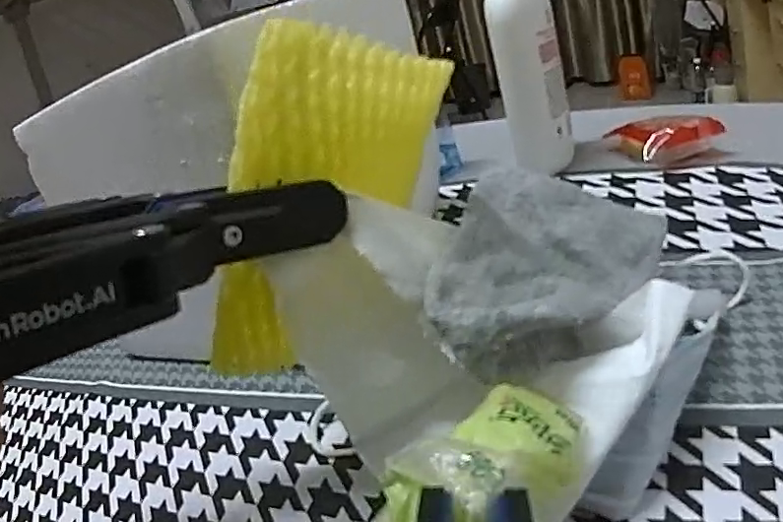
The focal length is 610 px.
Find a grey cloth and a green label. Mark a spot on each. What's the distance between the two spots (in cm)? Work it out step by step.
Grey cloth: pixel (536, 261), depth ≈ 16.2 cm
Green label: pixel (516, 443), depth ≈ 14.2 cm
Gap across the image ≈ 4.7 cm
Depth gap = 16.2 − 14.2 = 2.0 cm
Total distance = √(gap across the image² + depth gap²) = √(4.7² + 2.0²) = 5.1 cm
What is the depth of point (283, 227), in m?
0.150
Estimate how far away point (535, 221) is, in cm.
16.0
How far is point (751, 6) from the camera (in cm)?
196.3
